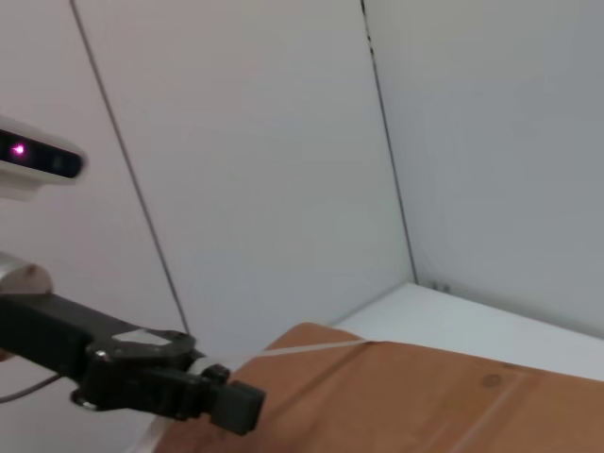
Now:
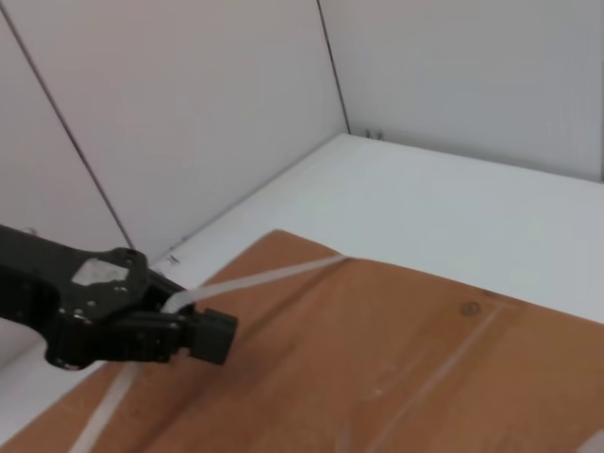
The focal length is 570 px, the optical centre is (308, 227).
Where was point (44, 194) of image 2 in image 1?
[137, 323]
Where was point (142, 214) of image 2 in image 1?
[217, 347]
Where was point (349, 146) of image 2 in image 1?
[416, 296]
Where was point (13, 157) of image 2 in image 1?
[117, 288]
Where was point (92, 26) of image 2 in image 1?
[199, 182]
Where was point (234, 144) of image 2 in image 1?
[307, 287]
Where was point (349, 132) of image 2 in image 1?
[416, 282]
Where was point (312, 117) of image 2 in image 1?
[382, 266]
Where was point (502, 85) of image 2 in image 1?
[567, 256]
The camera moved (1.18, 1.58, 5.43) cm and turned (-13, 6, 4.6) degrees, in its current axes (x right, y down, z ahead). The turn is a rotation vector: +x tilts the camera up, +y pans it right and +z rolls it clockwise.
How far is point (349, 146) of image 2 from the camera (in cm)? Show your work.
In image 1: (416, 296)
Lens distortion: small
With the camera's turn undone = (416, 296) rotated by (13, -6, -4.6) degrees = (355, 160)
Disparity in y = 160 - 146 = 14 px
Pixels from centre = 160 - 227 = -67 px
Depth = (focal length × move down - pixels from centre × move ahead) / disparity = (570 × 1.58 - (-67) × 5.43) / 14 = (900.6 - (-363.81)) / 14 = 1264.41 / 14 = 90.3 cm
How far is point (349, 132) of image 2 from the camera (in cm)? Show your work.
In image 1: (416, 282)
Lens distortion: small
With the camera's turn undone = (416, 282) rotated by (13, -6, -4.6) degrees = (354, 146)
Disparity in y = 146 - 132 = 14 px
Pixels from centre = 146 - 227 = -81 px
Depth = (focal length × move down - pixels from centre × move ahead) / disparity = (570 × 1.58 - (-81) × 5.43) / 14 = (900.6 - (-439.83)) / 14 = 1340.43 / 14 = 95.7 cm
